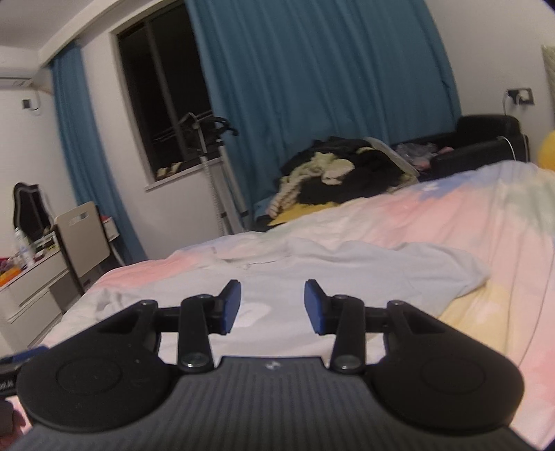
**When you look at this photo, can you tell me which of the two, the spot at pixel column 163, row 27 or the spot at pixel column 125, row 315, is positioned farther away from the camera that took it?**
the spot at pixel column 163, row 27

**Between the spot at pixel column 236, row 63 and the spot at pixel column 270, row 241, how far is it? Round it. Don't use digits.**
four feet

**how about the spot at pixel column 236, row 63, is it farther than 3 feet from the camera**
yes

**depth from camera for the spot at pixel column 134, row 146
Round it. Don't use digits.**
six feet

**Would you say the spot at pixel column 80, row 138 or the spot at pixel column 270, row 241 is farther from the camera?**
the spot at pixel column 80, row 138

**Can you tell how far the spot at pixel column 365, row 30 is from the camera? Round it. Don't use digits.**
four feet

